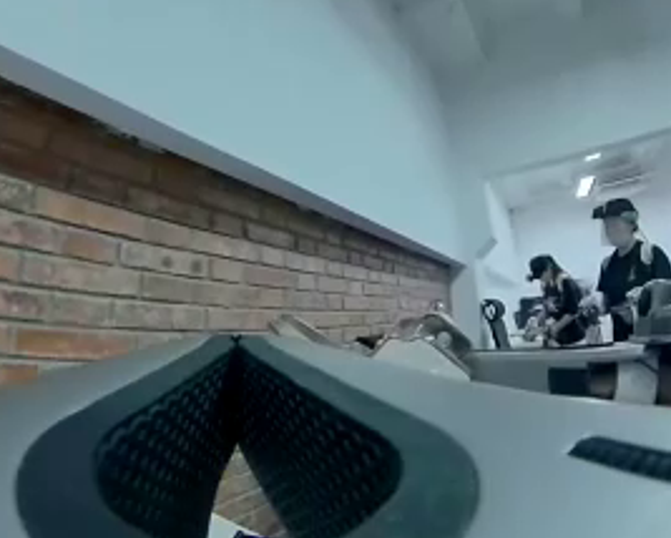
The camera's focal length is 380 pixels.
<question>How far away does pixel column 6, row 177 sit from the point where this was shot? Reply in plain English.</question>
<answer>Pixel column 6, row 177 sits about 46.8 cm away.</answer>
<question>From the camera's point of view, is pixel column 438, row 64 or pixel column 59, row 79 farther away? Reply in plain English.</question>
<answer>Pixel column 438, row 64 is further away.</answer>
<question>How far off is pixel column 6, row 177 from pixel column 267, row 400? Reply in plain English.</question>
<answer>Approximately 65.4 cm.</answer>
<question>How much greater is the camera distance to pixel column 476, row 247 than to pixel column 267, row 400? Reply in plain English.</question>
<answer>by 297.0 cm</answer>
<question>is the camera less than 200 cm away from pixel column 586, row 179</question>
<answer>nope</answer>
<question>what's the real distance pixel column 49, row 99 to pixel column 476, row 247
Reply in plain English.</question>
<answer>They're about 304.0 cm apart.</answer>
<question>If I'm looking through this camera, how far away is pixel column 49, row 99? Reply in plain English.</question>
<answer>51.7 cm, roughly.</answer>
